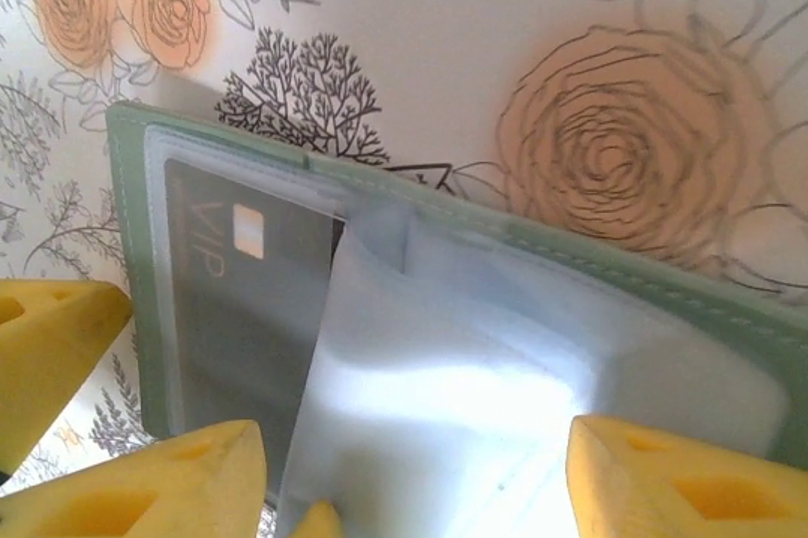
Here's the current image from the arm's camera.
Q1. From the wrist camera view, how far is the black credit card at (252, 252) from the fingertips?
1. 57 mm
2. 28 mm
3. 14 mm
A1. 1

